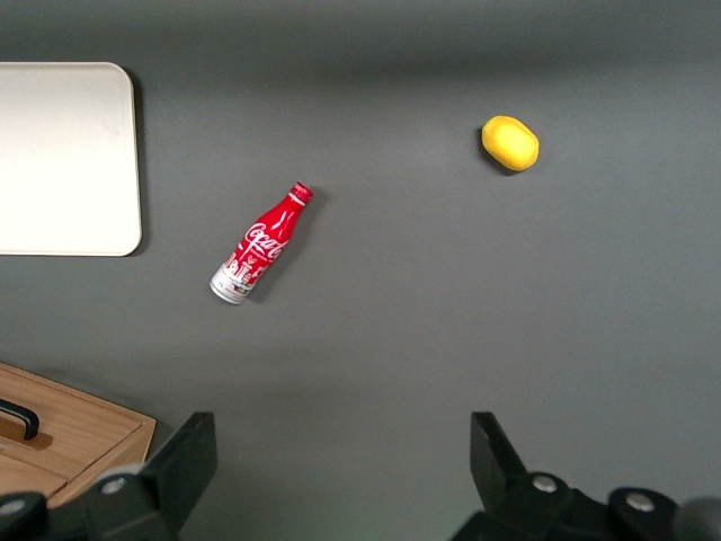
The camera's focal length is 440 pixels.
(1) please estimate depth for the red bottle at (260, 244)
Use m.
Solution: 0.578 m
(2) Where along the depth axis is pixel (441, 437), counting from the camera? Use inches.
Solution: 25.7 in
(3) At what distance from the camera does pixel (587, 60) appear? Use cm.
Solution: 57.9 cm
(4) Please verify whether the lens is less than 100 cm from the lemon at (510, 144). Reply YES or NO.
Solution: YES
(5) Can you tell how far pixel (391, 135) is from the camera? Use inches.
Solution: 23.6 in
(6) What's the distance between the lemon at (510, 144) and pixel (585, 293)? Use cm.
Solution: 24.1 cm
